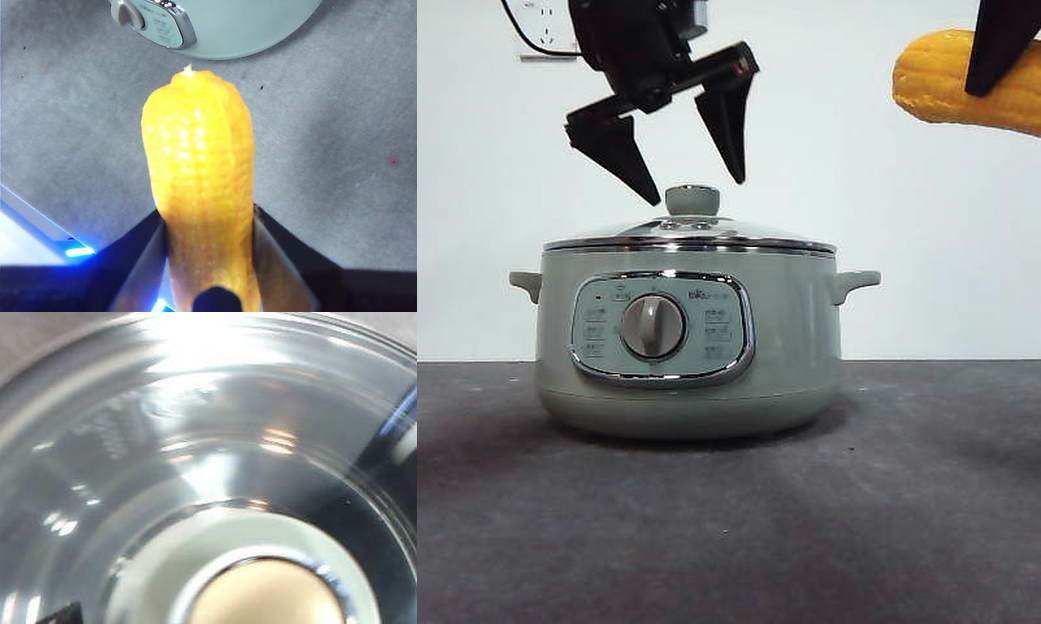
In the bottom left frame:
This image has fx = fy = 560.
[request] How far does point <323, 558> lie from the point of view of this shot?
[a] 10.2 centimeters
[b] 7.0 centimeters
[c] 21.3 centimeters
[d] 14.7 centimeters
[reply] [d] 14.7 centimeters
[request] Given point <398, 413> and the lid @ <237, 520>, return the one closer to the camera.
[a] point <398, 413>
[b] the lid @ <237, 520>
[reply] [b] the lid @ <237, 520>
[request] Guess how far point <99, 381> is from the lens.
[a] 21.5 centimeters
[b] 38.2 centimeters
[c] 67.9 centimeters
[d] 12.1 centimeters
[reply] [a] 21.5 centimeters
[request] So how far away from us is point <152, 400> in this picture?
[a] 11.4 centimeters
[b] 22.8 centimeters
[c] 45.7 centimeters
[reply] [b] 22.8 centimeters
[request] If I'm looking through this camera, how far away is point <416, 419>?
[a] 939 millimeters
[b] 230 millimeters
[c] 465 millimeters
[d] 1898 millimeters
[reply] [b] 230 millimeters
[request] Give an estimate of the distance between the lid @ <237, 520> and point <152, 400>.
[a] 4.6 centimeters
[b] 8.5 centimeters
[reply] [b] 8.5 centimeters
